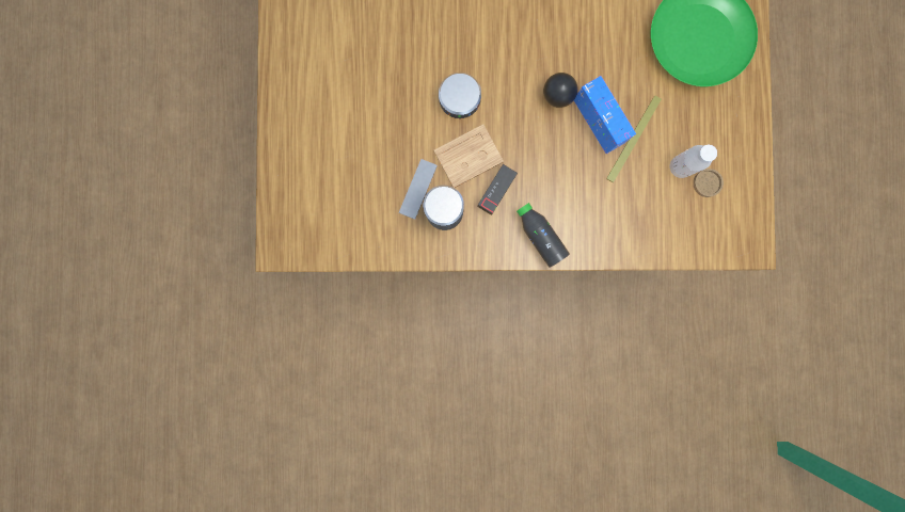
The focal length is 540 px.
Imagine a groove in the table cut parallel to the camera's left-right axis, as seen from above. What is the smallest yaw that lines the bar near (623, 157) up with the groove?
Roughly 60 deg

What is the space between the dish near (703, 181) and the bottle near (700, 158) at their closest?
Roughly 1.0 centimetres

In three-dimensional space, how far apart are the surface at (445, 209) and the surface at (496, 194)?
Roughly 13.4 centimetres

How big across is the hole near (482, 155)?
Roughly 2.0 centimetres

